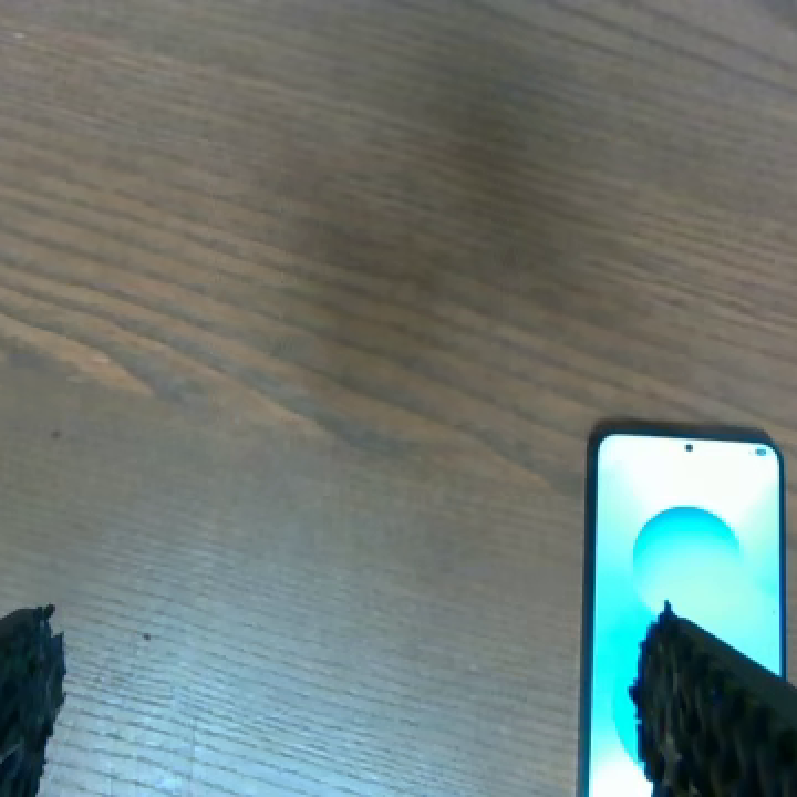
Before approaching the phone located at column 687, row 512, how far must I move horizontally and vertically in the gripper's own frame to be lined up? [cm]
13.0 centimetres to the right / 9.0 centimetres down

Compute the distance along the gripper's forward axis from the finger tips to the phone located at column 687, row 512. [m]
roughly 0.162 metres

